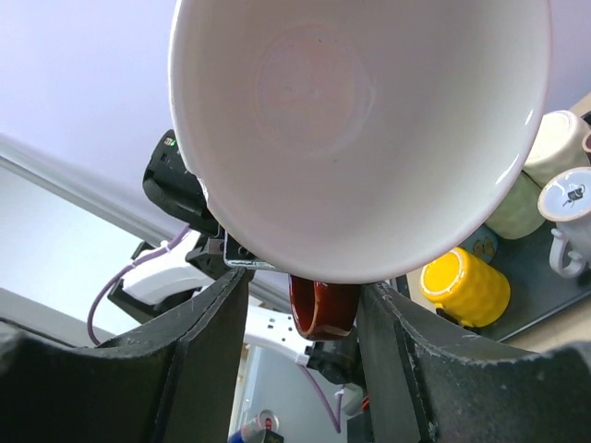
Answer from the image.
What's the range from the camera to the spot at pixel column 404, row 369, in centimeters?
Roughly 7.3 centimeters from the viewpoint.
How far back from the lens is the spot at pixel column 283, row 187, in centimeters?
It's 13.0 centimeters away.
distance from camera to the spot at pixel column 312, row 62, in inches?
That's 5.2 inches.
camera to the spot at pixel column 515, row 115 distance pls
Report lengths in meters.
Depth: 0.101 meters.
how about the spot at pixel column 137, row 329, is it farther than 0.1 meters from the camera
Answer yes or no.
no
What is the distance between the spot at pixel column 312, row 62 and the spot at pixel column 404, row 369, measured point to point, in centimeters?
Somewhere around 10.9 centimeters.
